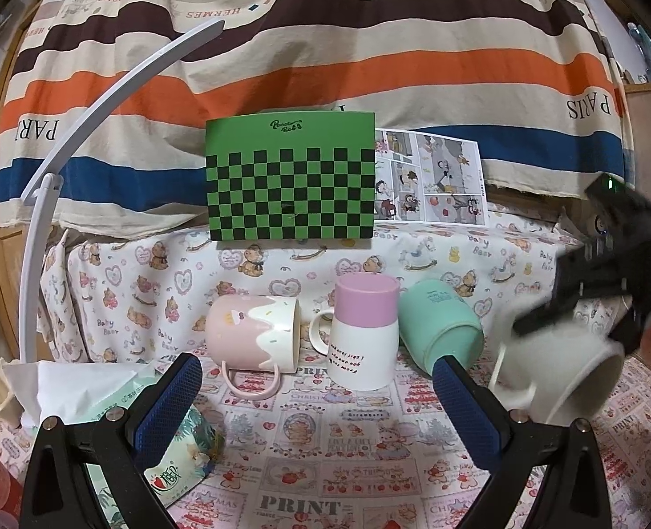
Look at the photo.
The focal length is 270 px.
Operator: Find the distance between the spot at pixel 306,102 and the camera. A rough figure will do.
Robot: 35 centimetres
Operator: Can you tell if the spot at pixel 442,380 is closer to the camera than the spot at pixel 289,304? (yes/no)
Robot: yes
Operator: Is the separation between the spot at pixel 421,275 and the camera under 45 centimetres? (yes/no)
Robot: yes
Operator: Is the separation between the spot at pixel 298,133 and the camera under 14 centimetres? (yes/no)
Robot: no
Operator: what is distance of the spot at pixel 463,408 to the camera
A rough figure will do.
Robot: 8 centimetres
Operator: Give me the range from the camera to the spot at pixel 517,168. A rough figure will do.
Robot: 36 centimetres
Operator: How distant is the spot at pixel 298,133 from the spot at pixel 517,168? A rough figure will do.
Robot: 37 centimetres
